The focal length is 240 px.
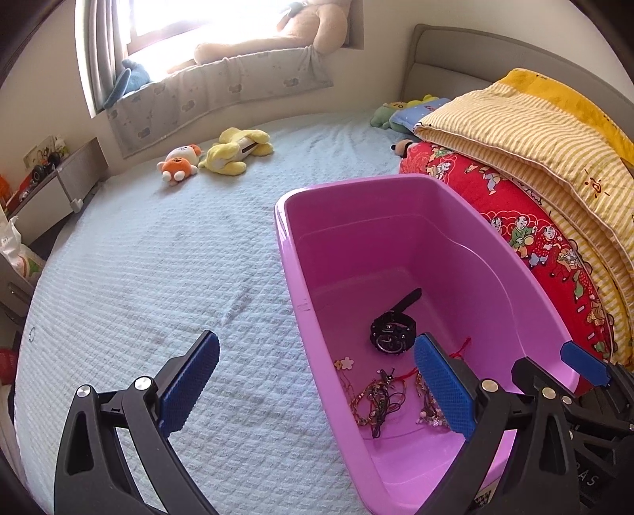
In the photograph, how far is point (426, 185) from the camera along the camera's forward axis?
1.077 feet

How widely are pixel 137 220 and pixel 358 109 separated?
4.104ft

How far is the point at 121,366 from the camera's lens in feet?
1.031

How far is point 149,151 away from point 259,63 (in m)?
0.706

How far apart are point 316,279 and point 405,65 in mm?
1482

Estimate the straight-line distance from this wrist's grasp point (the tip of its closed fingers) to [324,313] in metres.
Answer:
0.264

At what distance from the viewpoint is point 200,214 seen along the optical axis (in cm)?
59.1

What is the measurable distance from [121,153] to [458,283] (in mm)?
1481

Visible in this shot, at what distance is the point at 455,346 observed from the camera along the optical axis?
33.2 cm

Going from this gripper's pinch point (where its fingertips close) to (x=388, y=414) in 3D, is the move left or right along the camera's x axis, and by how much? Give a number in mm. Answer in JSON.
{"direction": "right", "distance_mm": 99}

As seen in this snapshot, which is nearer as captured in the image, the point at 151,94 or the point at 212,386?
the point at 212,386

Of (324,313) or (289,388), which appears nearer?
(289,388)

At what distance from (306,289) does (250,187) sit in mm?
551

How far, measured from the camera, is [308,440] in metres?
0.262

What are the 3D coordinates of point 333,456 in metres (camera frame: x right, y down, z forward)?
(0.021, 0.250, 0.244)

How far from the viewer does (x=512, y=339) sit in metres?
0.220

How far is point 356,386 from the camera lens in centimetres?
31.1

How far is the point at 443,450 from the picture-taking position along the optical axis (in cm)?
23.2

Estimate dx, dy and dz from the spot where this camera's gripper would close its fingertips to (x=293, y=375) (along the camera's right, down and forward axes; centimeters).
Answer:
(-3.5, 12.6, 19.5)

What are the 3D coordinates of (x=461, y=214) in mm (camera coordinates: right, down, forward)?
(200, -69, 289)

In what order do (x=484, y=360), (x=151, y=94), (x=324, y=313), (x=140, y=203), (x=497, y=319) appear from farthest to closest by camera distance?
(x=151, y=94) → (x=140, y=203) → (x=324, y=313) → (x=484, y=360) → (x=497, y=319)

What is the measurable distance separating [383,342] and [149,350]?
400 mm

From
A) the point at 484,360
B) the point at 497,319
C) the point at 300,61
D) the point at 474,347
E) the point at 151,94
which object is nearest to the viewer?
the point at 497,319

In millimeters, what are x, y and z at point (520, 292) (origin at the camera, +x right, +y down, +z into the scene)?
(238, 33, 209)

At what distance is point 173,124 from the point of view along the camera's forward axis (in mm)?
896

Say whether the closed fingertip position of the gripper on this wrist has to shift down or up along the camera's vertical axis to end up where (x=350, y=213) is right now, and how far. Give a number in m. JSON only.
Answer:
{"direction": "up", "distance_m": 0.109}

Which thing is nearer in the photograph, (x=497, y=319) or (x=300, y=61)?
(x=497, y=319)
